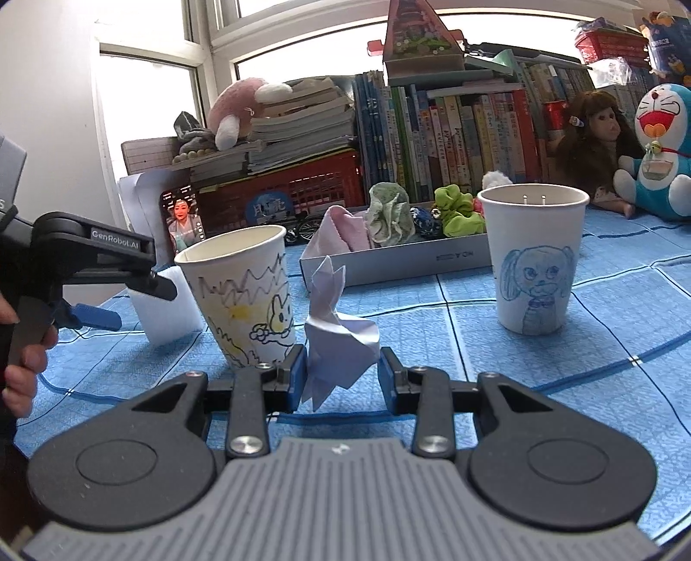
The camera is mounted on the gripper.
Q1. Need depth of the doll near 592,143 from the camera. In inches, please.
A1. 16.3 inches

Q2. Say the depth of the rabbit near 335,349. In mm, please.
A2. 127 millimetres

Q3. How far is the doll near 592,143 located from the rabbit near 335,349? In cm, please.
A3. 60.2 centimetres

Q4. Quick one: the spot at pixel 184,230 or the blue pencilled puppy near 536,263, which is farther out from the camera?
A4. the spot at pixel 184,230

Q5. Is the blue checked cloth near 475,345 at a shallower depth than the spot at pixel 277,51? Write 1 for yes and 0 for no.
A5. 1

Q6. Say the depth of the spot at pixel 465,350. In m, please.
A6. 0.191 metres

